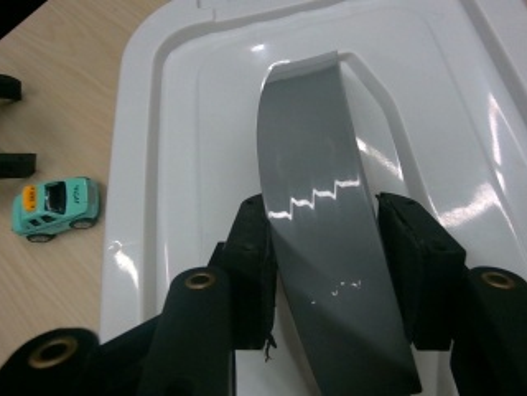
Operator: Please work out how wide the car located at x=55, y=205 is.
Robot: 0.037 meters
